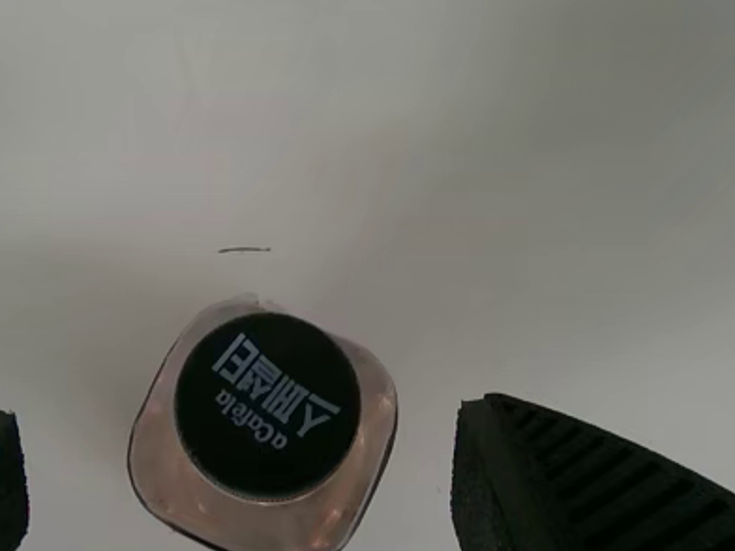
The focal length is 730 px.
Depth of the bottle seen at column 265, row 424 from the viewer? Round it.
16 cm.
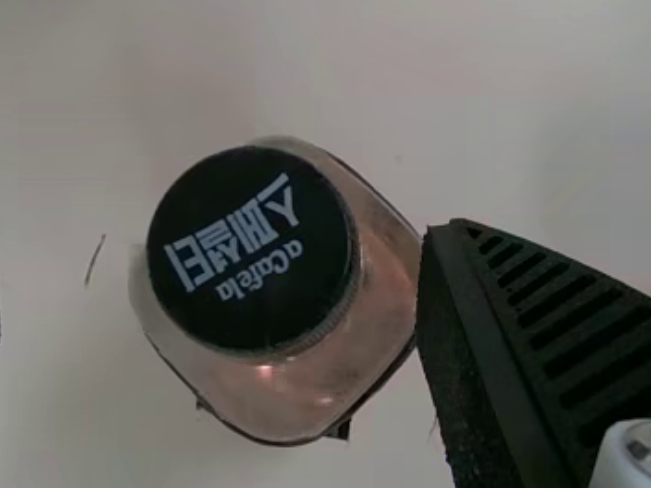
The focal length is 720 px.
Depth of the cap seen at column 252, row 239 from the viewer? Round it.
14 cm.
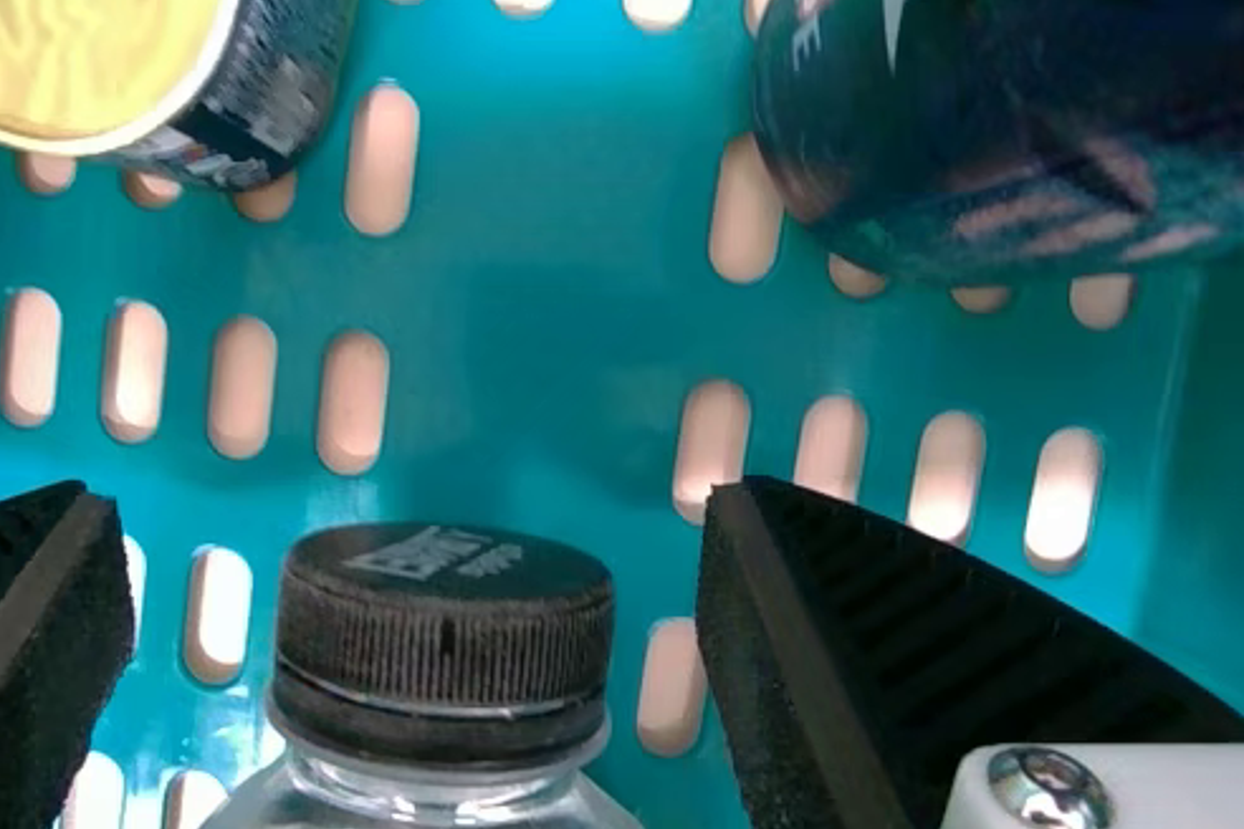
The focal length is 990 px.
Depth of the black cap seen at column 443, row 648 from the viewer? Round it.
10 cm.
